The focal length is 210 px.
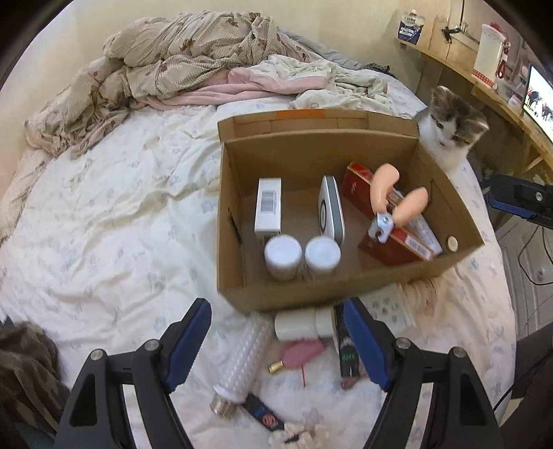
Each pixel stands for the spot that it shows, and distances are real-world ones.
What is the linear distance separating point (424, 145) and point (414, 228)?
0.426 ft

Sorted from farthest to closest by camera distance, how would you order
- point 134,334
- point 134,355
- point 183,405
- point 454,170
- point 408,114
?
point 408,114, point 454,170, point 134,334, point 183,405, point 134,355

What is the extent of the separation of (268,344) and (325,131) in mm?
255

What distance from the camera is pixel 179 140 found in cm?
39.9

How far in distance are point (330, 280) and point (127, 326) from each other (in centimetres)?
26.5

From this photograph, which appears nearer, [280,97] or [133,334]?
[133,334]

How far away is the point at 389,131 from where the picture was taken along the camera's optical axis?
1.034 ft

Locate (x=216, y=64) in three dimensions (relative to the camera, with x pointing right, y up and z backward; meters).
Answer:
(-0.183, 0.534, -0.452)

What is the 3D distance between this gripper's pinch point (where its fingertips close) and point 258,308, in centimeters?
7.5

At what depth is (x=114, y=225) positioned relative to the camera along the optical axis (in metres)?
0.297

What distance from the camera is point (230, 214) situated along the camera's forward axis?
0.214 metres

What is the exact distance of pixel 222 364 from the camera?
0.199 m

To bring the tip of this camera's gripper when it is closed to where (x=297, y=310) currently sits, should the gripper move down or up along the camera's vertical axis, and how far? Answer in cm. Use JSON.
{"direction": "down", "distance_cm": 3.4}

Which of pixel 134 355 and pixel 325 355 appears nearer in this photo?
pixel 134 355

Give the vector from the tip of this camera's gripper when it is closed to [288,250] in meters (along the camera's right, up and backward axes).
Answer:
(0.011, 0.027, -0.085)

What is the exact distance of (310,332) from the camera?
19.2cm

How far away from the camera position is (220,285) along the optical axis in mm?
148

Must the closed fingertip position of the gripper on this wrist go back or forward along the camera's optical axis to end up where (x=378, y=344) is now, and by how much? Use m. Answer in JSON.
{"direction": "back", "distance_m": 0.059}

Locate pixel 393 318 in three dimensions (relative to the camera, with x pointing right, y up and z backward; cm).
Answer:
(11.7, -7.7, -18.4)

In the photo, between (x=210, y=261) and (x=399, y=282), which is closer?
(x=399, y=282)

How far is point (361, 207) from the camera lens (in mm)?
292

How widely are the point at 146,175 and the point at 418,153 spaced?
1.517 ft

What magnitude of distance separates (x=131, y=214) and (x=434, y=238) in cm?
46.7

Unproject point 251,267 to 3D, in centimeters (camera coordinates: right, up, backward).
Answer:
(-3.3, -3.1, -26.1)

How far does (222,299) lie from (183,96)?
61.3cm

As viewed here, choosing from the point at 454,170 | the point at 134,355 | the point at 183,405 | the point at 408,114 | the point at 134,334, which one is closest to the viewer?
the point at 134,355

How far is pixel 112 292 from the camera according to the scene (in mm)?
241
